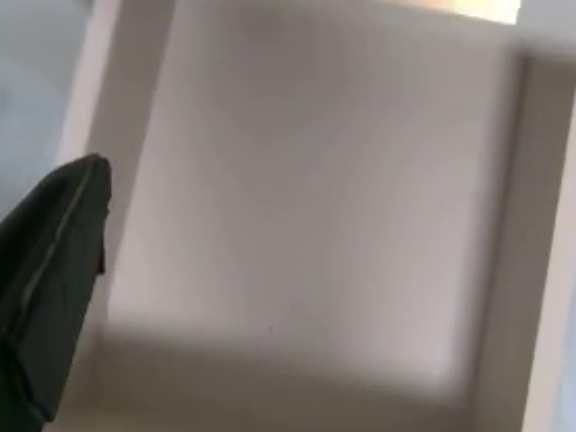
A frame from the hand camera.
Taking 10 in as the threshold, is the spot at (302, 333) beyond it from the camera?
yes
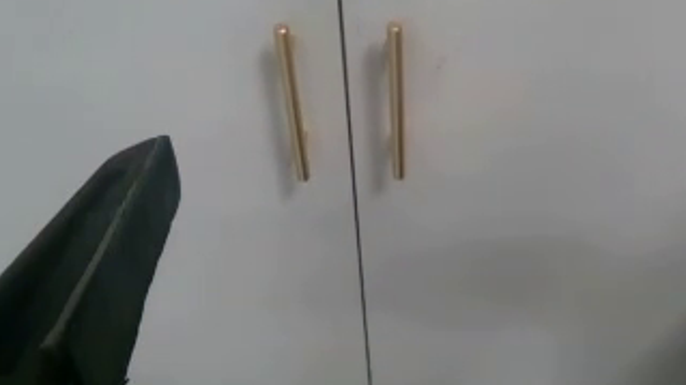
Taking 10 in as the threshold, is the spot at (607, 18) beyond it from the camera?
yes
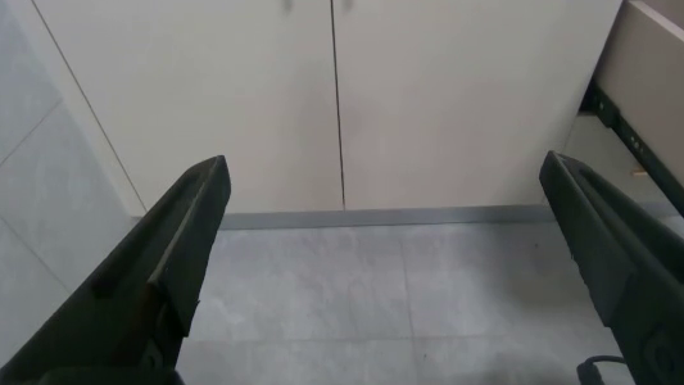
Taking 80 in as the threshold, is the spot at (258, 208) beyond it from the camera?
no
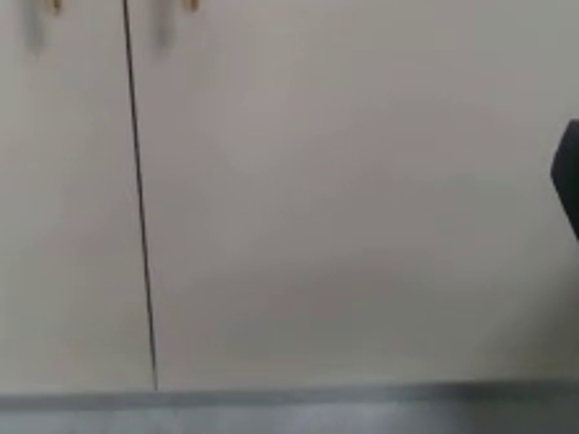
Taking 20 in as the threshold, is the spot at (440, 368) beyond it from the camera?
yes
